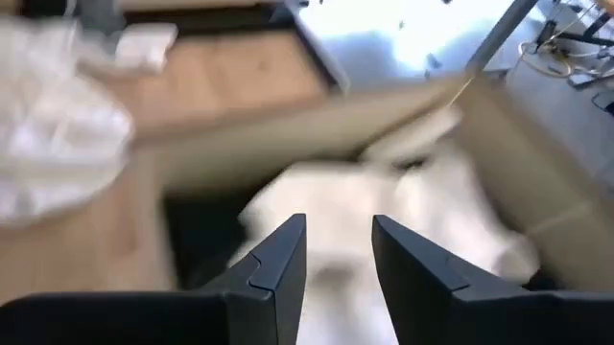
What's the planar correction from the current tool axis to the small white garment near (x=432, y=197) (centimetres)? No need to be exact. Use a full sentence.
Aligning the claw with the small white garment near (x=432, y=197) in the gripper frame takes 8 centimetres right and 4 centimetres down.
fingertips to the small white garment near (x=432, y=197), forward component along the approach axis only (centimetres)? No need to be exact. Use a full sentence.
For the fingertips to be even with the small white garment near (x=432, y=197), the arm must advance 11 centimetres.
